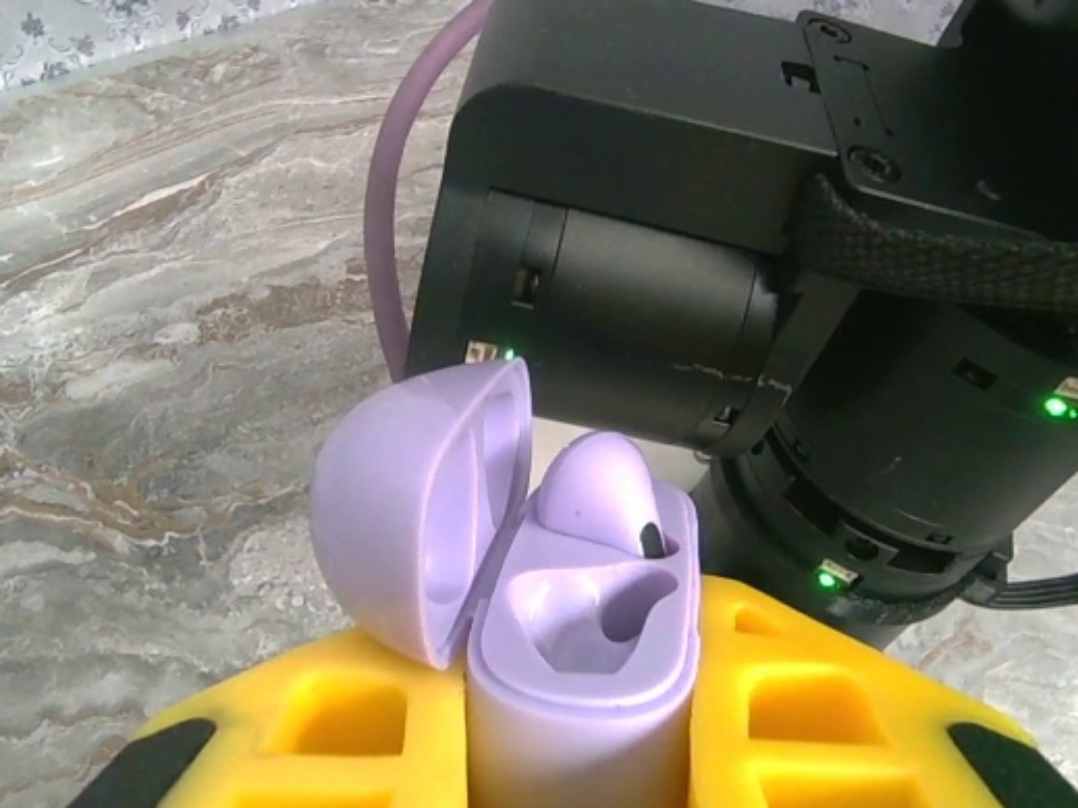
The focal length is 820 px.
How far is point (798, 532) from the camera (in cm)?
15.4
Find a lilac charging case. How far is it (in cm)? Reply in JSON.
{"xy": [451, 501], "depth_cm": 7.5}
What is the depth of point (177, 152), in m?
0.427
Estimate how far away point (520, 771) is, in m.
0.067
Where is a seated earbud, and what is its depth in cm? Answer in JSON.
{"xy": [599, 495], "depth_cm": 8.6}
